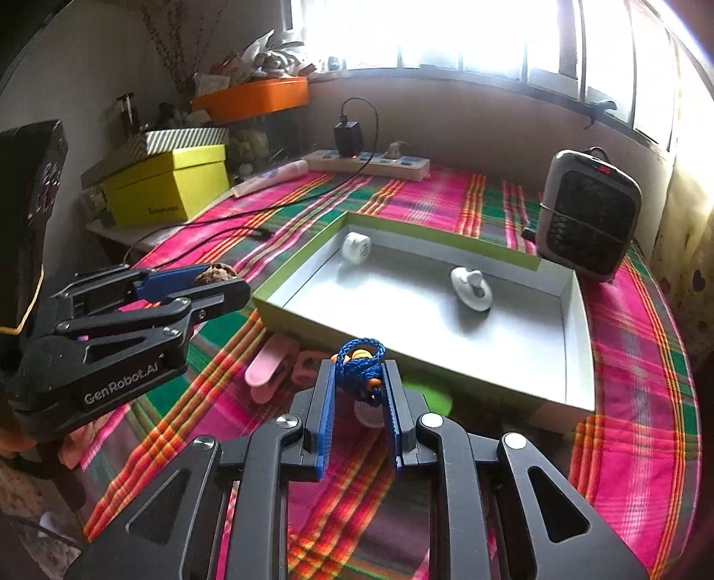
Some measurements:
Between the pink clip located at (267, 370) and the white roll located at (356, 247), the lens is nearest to the pink clip.
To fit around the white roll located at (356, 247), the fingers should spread 0.027 metres.
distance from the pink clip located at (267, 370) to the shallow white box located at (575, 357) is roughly 0.219 metres
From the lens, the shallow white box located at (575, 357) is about 0.153 metres away.
